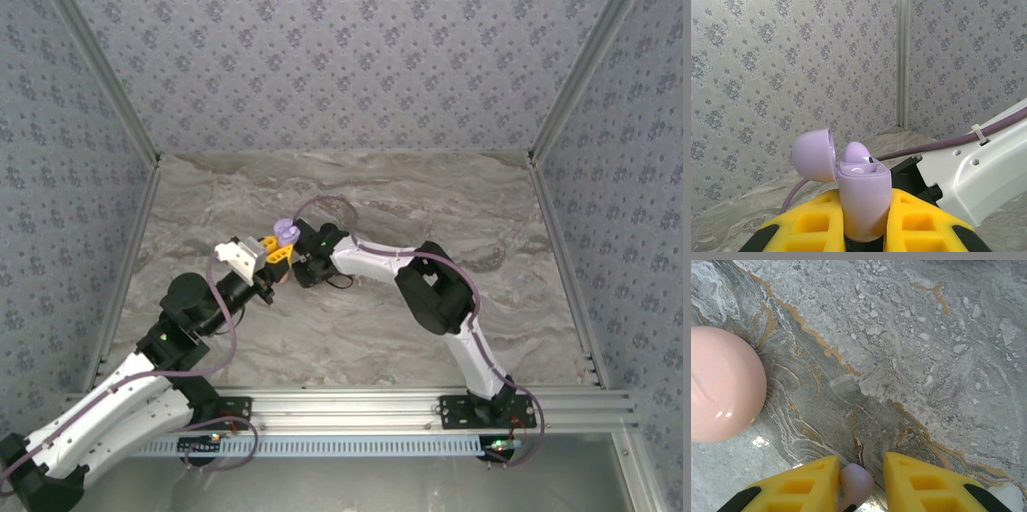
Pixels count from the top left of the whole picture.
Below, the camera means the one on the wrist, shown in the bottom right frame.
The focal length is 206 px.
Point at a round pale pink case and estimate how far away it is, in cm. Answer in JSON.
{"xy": [720, 383], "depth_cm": 7.9}
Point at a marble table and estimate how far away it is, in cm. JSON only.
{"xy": [927, 354], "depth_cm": 9.0}
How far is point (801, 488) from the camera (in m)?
0.072
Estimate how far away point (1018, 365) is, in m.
0.087
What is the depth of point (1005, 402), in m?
0.088
